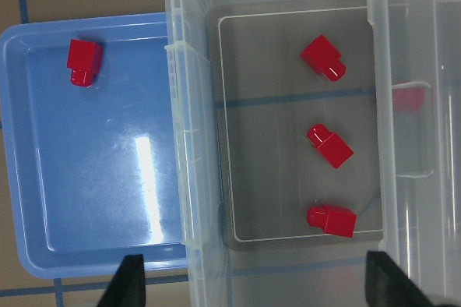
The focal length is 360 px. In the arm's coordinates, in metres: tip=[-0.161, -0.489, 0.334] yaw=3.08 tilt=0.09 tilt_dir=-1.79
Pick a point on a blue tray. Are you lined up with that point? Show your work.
Blue tray: pixel (90, 150)
Where the gripper would land: (232, 167)
Gap right in the picture ≈ -0.194 m
Gap up in the picture ≈ 0.027 m
Picture right, in the arm's axes = (cos(yaw), sin(yaw)) = (cos(3.08), sin(3.08)) = (-0.998, 0.062)
Picture up, in the arm's axes = (-sin(yaw), cos(yaw)) = (-0.062, -0.998)
Move = gap right × picture right + gap up × picture up = -0.194 × (-0.998, 0.062) + 0.027 × (-0.062, -0.998) = (0.192, -0.039) m
New position = tip + move = (-0.161, -0.489) + (0.192, -0.039) = (0.031, -0.528) m
Length of the move = √(0.192² + (-0.039)²) = 0.196 m
Lined up (within 0.02 m)? 0.196 ≥ 0.02, so no
